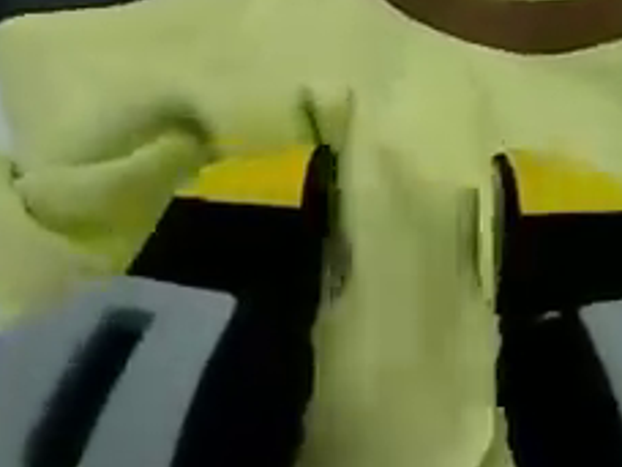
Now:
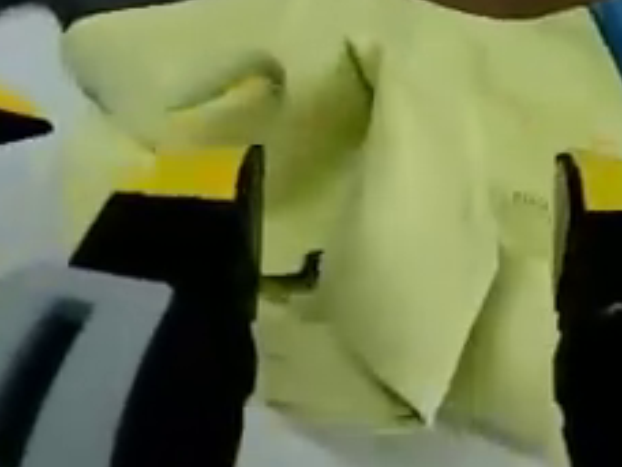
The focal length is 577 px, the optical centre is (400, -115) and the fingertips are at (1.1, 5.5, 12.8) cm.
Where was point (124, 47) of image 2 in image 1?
[48, 59]
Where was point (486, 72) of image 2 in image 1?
[493, 122]
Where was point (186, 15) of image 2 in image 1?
[123, 23]
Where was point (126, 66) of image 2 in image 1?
[48, 84]
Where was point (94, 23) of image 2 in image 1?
[20, 25]
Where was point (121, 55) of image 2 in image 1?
[44, 69]
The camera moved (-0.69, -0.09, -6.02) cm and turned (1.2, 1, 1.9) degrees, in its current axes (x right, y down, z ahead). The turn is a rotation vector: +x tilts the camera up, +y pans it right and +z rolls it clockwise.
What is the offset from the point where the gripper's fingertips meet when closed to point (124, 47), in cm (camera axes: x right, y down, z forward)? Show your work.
Match in image 1: (48, 59)
Lens distortion: too large to triangulate
Depth by eye ~ 24.4 cm
Right of the camera ~ -13.1 cm
Down from the camera ~ 7.7 cm
From the fingertips = (right, down, depth) - fingertips = (-13.1, 7.7, 24.4) - (1.1, 5.5, 12.8) = (-14.2, 2.2, 11.6) cm
Is that point where the fingertips would close? no
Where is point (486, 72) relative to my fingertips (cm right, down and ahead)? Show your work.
Match in image 1: (493, 122)
Lens distortion: too large to triangulate
Depth by eye ~ 22.2 cm
Right of the camera ~ 3.5 cm
Down from the camera ~ 7.5 cm
From the fingertips = (right, down, depth) - fingertips = (3.5, 7.5, 22.2) - (1.1, 5.5, 12.8) = (2.4, 2.0, 9.4) cm
Is that point where the fingertips would close? no
